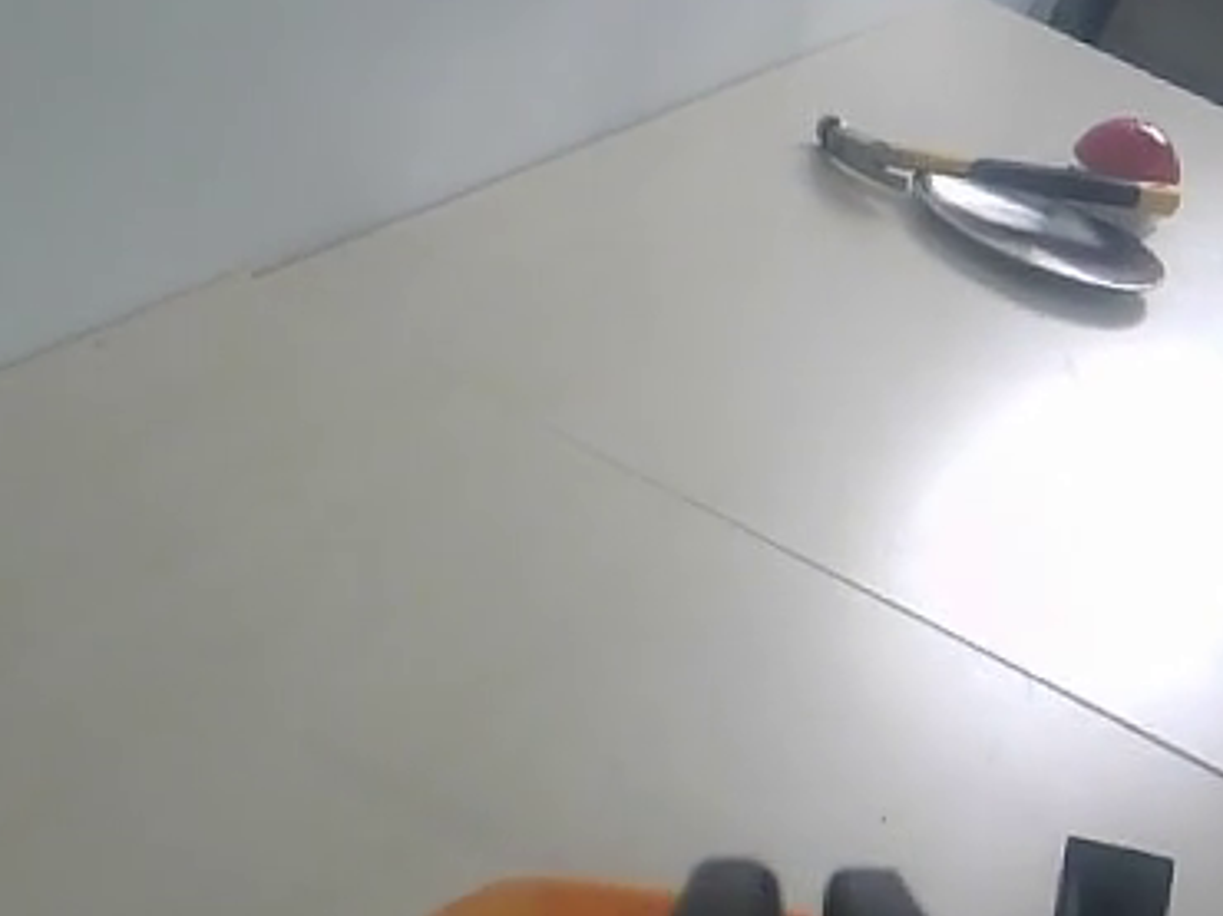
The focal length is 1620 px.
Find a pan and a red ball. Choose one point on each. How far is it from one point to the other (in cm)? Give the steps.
Pan: at (1032, 223), depth ≈ 116.6 cm
Red ball: at (1128, 143), depth ≈ 127.3 cm
Difference across the image ≈ 12.3 cm
Depth difference = 127.3 - 116.6 = 10.7 cm
Straight-line distance = sqrt(difference across the image^2 + depth difference^2) = sqrt(12.3^2 + 10.7^2) = 16.3 cm
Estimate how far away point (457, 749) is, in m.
0.537
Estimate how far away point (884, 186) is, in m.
1.157
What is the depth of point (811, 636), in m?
0.665
